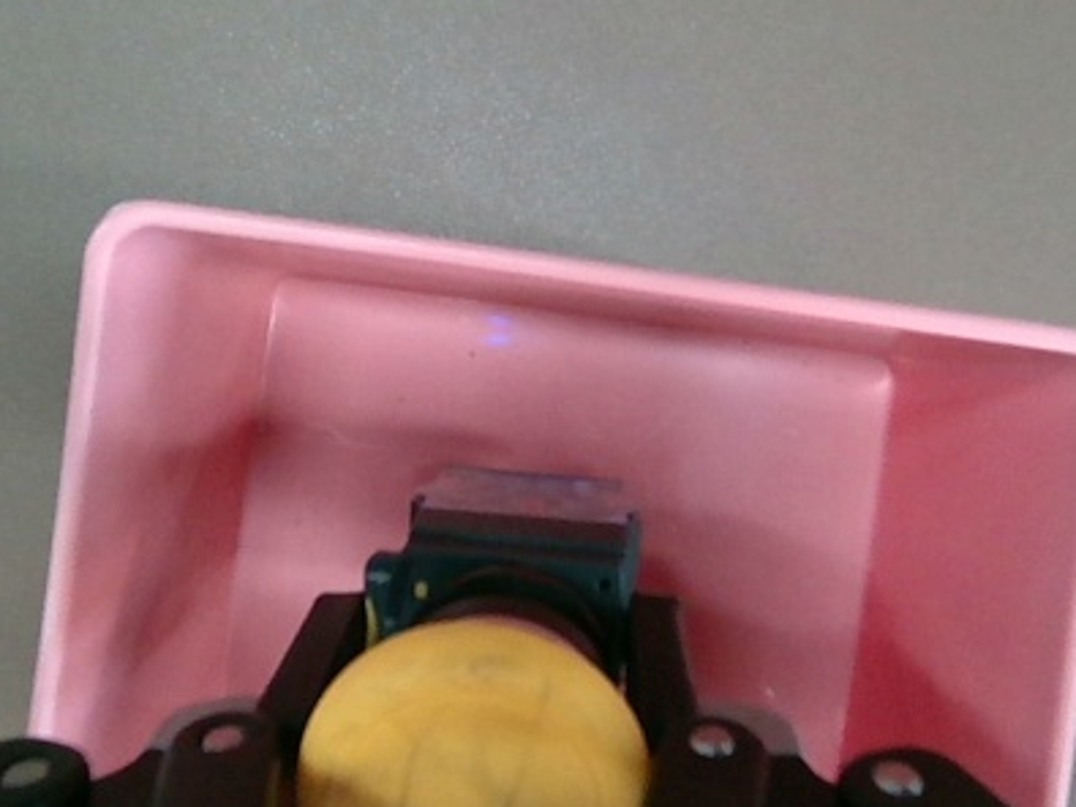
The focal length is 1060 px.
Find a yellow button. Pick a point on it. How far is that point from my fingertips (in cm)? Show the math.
Where the fingertips would meet: at (501, 661), depth ≈ 16.4 cm
Yellow button: at (469, 762), depth ≈ 10.9 cm
Ahead = object depth − fingertip depth = 10.9 − 16.4 = -5.5 cm
Right of the fingertips ≈ 0.0 cm
Down from the fingertips ≈ -0.9 cm
Distance = √(ahead² + right² + down²) = √((-5.5)² + 0.0² + (-0.9)²) = 5.6 cm
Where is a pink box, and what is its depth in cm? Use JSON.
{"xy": [870, 483], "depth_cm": 21.5}
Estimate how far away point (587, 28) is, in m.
0.214
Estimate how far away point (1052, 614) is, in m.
0.155
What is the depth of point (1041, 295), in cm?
21.9
